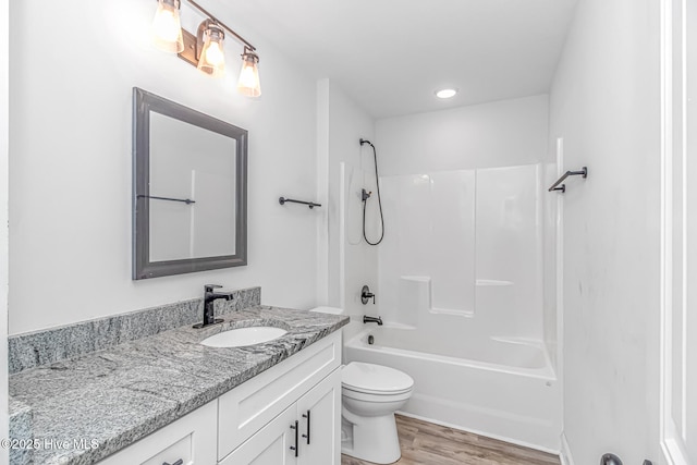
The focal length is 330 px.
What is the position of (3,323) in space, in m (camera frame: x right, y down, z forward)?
(-0.50, 0.13, 0.49)

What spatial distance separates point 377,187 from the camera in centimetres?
323

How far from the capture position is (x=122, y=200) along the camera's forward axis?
1.19 meters

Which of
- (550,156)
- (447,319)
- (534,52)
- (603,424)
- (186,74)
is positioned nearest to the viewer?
(603,424)

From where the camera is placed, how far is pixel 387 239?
3.22 metres

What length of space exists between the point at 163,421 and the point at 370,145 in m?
2.75

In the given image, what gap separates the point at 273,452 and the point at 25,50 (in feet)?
4.65

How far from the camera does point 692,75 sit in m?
0.53

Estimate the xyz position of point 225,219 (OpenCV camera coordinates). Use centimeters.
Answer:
(-59, -6, 162)

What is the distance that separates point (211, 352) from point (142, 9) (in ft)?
4.19

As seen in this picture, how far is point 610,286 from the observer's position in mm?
1128

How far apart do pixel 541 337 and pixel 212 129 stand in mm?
2729

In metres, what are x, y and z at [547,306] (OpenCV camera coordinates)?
(1.48, 0.55, 2.49)

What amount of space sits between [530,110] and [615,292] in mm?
2103

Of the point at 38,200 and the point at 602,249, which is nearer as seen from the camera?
the point at 38,200

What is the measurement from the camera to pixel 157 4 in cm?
131

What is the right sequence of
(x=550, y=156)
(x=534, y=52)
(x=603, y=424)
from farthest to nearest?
(x=550, y=156) > (x=534, y=52) > (x=603, y=424)

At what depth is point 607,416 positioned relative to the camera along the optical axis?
117 centimetres

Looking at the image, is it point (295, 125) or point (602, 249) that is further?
point (295, 125)

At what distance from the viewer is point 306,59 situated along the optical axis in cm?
213

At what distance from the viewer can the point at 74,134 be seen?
41.9 inches

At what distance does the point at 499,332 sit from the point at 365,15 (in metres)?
2.47

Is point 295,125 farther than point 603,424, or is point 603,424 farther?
point 295,125
